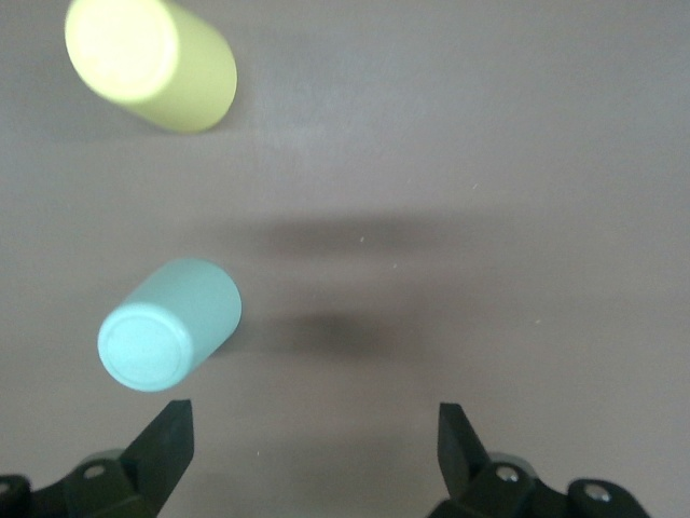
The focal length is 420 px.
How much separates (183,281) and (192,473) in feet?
0.620

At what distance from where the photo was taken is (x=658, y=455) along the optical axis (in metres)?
0.355

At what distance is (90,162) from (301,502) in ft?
1.067

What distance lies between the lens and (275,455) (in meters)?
0.354

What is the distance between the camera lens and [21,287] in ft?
1.046

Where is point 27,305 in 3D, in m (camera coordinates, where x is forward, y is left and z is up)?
(0.322, 0.250, -0.035)

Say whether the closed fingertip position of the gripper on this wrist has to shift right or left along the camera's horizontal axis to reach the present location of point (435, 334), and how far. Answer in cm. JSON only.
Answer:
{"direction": "right", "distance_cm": 8.0}

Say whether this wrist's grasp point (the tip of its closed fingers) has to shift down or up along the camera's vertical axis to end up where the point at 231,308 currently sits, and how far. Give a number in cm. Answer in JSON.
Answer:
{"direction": "up", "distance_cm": 2.5}

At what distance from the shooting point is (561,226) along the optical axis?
1.018 ft

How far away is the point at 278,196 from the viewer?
0.305m

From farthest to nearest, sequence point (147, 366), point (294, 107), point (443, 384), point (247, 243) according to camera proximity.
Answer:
point (443, 384) > point (247, 243) > point (294, 107) > point (147, 366)

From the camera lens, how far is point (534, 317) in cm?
32.6

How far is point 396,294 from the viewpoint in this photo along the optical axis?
32.2cm

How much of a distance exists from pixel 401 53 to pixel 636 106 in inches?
6.72

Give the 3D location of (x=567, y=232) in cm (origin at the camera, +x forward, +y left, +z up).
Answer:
(31.1, -16.5, 2.1)

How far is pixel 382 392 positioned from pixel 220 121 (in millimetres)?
242

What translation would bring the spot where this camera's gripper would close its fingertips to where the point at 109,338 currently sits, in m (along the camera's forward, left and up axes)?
(0.076, 0.127, 0.015)

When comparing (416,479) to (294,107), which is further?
(416,479)

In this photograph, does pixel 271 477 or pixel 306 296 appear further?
pixel 271 477

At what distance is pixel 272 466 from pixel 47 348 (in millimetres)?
207

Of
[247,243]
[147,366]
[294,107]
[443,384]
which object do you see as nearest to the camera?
[147,366]

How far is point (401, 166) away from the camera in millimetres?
301

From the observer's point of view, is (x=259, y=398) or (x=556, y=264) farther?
(x=259, y=398)

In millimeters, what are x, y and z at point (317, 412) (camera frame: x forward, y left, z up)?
(344, 25, -126)

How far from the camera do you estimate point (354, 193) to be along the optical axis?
1.000 feet

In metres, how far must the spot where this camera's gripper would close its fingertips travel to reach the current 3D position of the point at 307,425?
0.201

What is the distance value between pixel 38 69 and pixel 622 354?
48.4 cm
